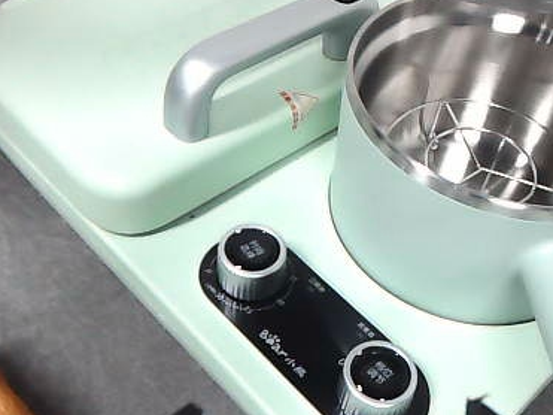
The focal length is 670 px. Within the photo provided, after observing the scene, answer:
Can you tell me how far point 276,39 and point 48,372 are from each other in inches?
8.18

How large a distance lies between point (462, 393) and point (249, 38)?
7.86 inches

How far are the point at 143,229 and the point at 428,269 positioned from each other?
0.145 meters

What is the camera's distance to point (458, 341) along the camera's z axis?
0.319 m

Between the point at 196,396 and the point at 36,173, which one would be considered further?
the point at 36,173

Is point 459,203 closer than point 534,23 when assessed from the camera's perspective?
Yes

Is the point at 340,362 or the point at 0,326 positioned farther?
the point at 0,326

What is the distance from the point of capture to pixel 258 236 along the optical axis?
0.330m

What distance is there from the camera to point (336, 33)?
38.0 centimetres

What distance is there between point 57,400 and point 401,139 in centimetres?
22.4

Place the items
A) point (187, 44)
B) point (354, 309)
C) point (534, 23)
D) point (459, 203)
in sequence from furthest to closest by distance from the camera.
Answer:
point (187, 44) > point (534, 23) > point (354, 309) > point (459, 203)

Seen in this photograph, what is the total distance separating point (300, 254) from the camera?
0.351 meters

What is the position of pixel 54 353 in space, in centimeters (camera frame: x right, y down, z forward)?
(-11.8, 7.8, 36.6)

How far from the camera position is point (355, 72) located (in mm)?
310

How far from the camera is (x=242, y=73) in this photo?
373mm

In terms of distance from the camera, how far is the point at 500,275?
0.290 metres

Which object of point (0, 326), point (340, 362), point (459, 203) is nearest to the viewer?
point (459, 203)

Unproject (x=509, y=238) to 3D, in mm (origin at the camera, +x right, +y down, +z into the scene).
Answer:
(96, 12, 272)

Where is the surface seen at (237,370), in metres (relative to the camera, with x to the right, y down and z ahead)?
(-0.018, 0.074, 0.303)

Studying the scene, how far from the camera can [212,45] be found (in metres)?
0.338

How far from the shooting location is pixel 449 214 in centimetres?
27.5

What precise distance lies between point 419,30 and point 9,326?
26.8cm

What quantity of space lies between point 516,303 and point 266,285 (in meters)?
0.119
